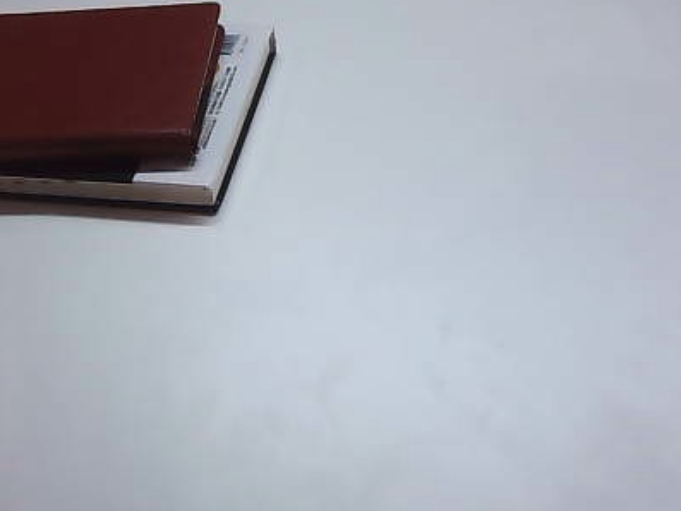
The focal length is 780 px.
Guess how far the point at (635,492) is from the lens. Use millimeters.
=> 352
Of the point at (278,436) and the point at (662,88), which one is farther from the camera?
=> point at (662,88)
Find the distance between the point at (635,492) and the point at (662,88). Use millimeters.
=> 289
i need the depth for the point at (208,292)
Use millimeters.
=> 439
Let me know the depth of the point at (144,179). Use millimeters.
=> 471
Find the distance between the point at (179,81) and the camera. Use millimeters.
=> 498
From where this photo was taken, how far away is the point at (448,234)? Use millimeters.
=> 457
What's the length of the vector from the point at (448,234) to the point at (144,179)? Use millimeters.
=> 186
